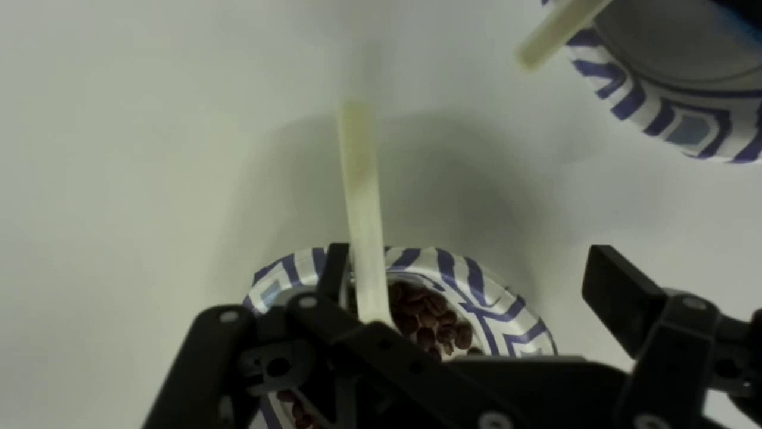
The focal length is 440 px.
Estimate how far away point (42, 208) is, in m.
0.19
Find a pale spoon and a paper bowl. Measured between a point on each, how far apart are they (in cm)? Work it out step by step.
Pale spoon: at (364, 220), depth ≈ 15.5 cm
Paper bowl: at (429, 260), depth ≈ 16.2 cm
Gap across the image ≈ 2.8 cm
Depth gap = 16.2 - 15.5 = 0.7 cm
Straight-line distance = √(gap across the image² + depth gap²) = √(2.8² + 0.7²) = 2.9 cm
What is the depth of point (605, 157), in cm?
17.7
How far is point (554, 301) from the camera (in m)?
0.20
